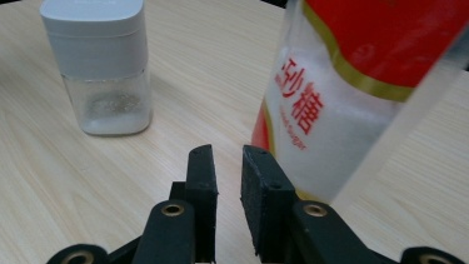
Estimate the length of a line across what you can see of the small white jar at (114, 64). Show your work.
Physical size ≈ 7.1 cm
Opposite edges: (58, 69), (147, 62)
Apparent size = √((147 - 58)² + (69 - 62)²) = 89 px
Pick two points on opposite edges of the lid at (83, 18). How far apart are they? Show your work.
Physical size ≈ 6.7 cm
Opposite edges: (44, 18), (141, 18)
Apparent size = 141 - 44 = 97 px
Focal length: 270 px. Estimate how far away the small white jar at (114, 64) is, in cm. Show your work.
Depth = focal length × physical size / apparent size = 270 × 7.1 / 89 = 21.5 cm
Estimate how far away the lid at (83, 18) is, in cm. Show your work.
Depth = focal length × physical size / apparent size = 270 × 6.7 / 97 = 18.6 cm
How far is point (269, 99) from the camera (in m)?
0.20
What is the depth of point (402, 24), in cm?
9.4
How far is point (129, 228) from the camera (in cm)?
20.6
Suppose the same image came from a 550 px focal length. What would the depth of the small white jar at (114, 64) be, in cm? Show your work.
Depth = focal length × physical size / apparent size = 550 × 7.1 / 89 = 43.9 cm
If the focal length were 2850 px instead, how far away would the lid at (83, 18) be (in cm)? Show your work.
Depth = focal length × physical size / apparent size = 2850 × 6.7 / 97 = 196.9 cm
